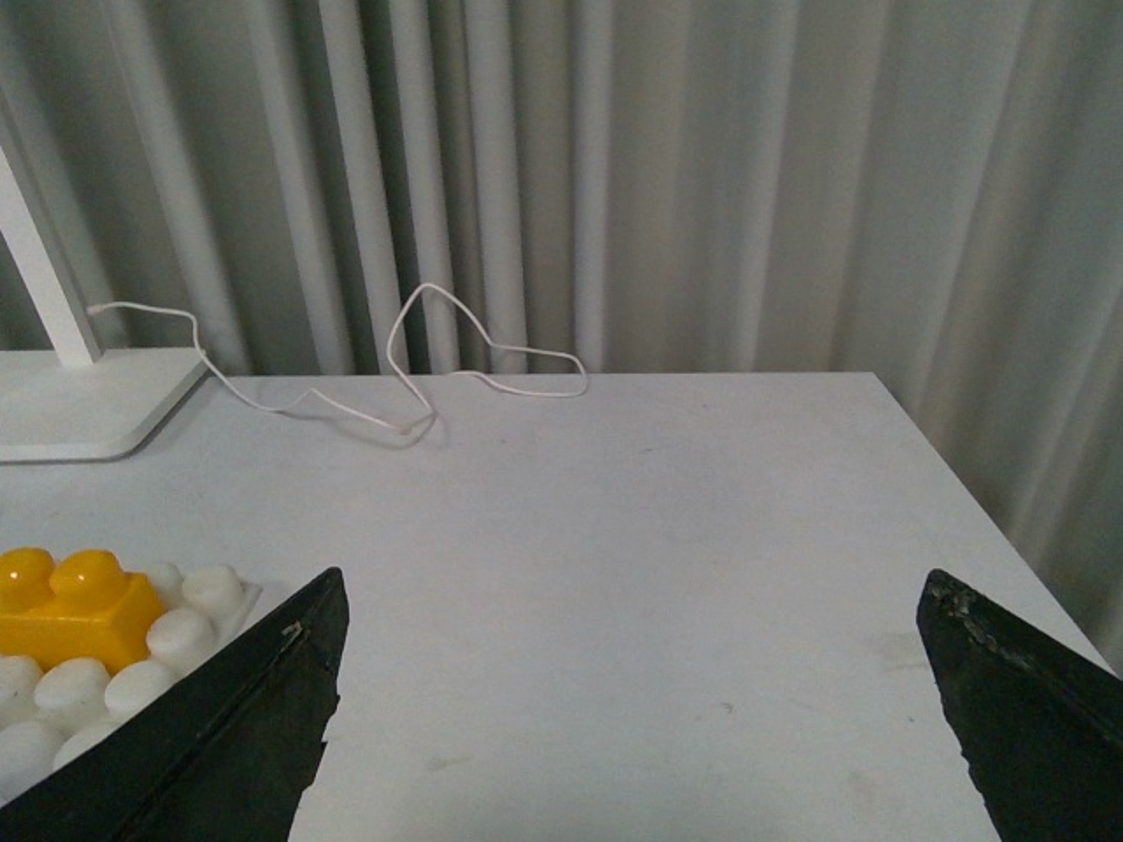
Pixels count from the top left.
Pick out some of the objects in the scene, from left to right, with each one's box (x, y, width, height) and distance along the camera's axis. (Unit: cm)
- yellow toy brick: [0, 547, 165, 127]; 29.5 cm
- white stand: [0, 349, 205, 114]; 51.9 cm

